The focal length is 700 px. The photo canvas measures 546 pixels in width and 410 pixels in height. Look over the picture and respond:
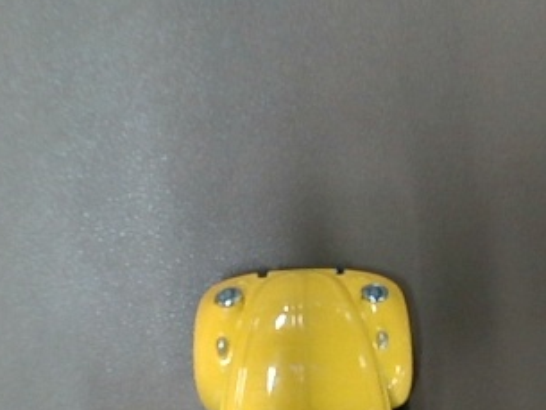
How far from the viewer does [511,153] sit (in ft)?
0.528

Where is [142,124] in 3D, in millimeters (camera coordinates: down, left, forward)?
(-18, 29, 166)

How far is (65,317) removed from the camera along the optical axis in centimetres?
16.6

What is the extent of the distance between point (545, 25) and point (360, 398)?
0.317 feet

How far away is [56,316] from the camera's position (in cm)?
16.6

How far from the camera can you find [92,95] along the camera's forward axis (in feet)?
0.547

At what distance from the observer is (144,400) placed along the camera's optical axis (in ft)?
0.540

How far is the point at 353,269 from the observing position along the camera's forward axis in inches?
6.39

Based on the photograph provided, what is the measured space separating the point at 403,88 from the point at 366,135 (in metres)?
0.014

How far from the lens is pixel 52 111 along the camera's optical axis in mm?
167

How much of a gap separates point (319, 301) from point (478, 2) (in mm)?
80

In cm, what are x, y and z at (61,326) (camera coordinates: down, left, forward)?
(2.9, 4.9, 16.6)

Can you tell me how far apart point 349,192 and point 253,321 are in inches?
1.62

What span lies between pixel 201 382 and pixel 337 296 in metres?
0.034

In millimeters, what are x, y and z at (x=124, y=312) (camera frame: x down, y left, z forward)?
(25, 34, 165)

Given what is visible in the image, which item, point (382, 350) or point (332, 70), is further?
point (332, 70)

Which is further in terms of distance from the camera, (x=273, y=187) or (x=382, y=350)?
(x=273, y=187)

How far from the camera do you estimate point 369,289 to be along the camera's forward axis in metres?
0.145

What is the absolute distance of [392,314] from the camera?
5.70 inches

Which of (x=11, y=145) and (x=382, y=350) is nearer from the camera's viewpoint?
(x=382, y=350)
